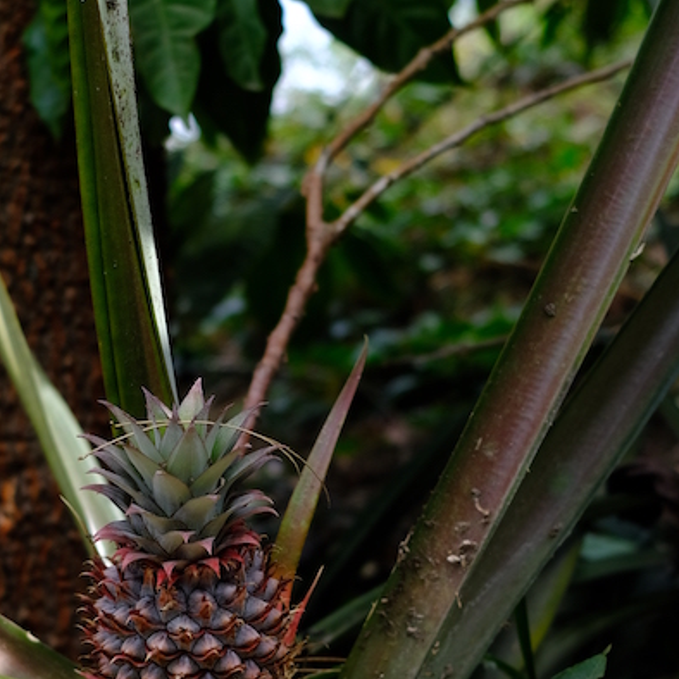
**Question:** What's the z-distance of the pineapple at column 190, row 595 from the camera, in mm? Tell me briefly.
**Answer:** The distance from the camera to the pineapple at column 190, row 595 is 651 mm.

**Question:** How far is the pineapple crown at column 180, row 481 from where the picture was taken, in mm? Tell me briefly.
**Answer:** The depth of the pineapple crown at column 180, row 481 is 647 mm.

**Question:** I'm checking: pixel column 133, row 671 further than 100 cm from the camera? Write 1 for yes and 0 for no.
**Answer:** 0

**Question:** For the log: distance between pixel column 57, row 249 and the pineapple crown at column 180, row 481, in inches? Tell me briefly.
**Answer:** Straight-line distance, pixel column 57, row 249 to the pineapple crown at column 180, row 481: 16.2 in.

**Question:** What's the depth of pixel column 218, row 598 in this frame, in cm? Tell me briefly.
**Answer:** From the viewpoint of this photo, pixel column 218, row 598 is 65.2 cm away.

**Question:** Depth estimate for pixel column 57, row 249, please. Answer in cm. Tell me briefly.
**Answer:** The camera sees pixel column 57, row 249 at a depth of 100.6 cm.

